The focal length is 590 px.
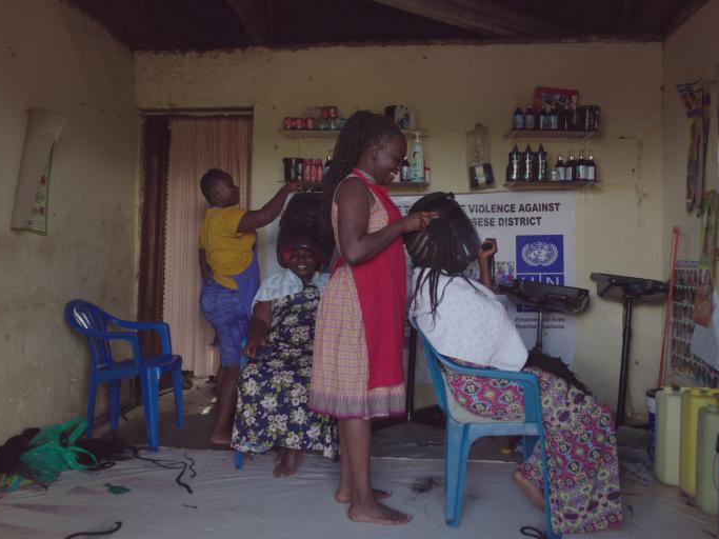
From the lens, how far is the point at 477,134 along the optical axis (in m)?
4.10

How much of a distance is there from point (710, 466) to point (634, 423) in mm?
1533

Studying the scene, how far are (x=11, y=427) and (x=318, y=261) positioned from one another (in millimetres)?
1762

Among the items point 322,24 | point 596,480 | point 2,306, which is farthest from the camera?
point 322,24

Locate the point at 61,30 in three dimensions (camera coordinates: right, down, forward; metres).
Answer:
(-1.72, -1.39, 3.44)

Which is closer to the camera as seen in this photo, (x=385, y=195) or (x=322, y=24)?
(x=385, y=195)

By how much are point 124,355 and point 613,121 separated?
372 centimetres

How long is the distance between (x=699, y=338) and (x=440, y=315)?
1.92 m

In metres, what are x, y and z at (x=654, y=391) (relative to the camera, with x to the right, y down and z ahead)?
(1.53, 0.63, 3.07)

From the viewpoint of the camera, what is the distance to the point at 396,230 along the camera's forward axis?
2113 millimetres

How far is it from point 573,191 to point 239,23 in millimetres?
3101

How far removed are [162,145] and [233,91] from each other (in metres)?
0.76

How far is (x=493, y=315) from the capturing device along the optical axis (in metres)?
2.19

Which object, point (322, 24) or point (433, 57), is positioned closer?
point (433, 57)

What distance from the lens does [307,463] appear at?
301cm

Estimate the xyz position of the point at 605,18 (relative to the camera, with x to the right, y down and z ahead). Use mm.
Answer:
(2017, -2056, 4846)

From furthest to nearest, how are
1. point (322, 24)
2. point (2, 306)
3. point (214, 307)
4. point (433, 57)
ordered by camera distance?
point (322, 24) > point (433, 57) > point (214, 307) > point (2, 306)

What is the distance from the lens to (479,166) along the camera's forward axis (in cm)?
404

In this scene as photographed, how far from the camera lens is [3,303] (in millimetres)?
2910

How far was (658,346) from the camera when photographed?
3958 millimetres

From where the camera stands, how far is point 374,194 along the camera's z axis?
2189mm

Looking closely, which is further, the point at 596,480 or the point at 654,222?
the point at 654,222

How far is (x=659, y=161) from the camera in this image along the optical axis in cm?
401
